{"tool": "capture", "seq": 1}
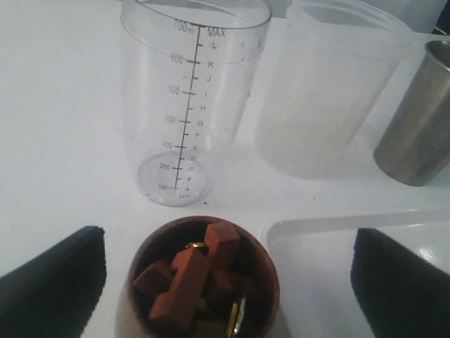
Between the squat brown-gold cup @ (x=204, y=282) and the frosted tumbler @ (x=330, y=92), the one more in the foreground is the squat brown-gold cup.
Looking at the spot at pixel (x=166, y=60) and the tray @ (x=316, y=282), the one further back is the tray @ (x=316, y=282).
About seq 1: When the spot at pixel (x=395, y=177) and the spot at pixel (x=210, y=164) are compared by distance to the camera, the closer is the spot at pixel (x=210, y=164).
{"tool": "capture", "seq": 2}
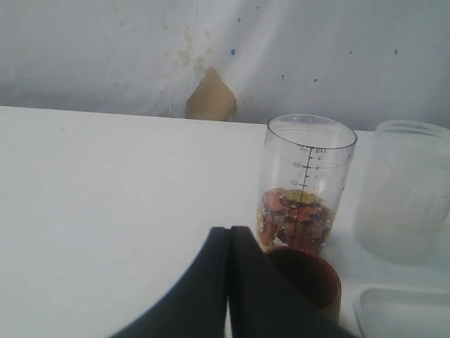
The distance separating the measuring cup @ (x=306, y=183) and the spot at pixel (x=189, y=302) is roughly 25.5cm.
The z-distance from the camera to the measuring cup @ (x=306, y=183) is 31.3cm.
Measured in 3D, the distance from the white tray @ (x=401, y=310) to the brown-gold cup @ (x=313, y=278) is 11.8cm.
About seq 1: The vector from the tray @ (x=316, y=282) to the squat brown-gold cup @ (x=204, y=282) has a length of 13.0cm.
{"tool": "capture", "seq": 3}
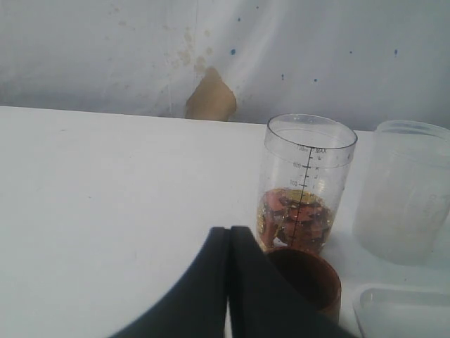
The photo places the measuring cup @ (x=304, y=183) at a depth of 31.4cm.
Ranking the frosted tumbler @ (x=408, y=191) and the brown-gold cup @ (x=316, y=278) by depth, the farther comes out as the frosted tumbler.
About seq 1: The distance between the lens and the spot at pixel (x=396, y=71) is 60.2cm.
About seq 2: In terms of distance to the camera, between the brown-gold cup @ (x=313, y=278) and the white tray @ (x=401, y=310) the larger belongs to the white tray.
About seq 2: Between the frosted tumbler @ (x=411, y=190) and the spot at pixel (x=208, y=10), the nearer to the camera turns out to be the frosted tumbler @ (x=411, y=190).
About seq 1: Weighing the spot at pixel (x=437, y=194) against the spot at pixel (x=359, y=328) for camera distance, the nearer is the spot at pixel (x=359, y=328).
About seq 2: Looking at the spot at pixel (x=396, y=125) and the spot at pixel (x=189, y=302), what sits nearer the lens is the spot at pixel (x=189, y=302).
